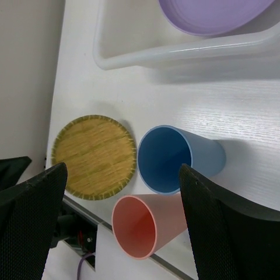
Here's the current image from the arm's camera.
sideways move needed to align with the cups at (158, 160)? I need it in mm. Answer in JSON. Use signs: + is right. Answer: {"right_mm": 44}
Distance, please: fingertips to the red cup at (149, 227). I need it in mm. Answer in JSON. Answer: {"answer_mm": 262}
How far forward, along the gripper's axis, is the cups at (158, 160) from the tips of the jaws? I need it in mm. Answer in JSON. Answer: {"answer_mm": 108}
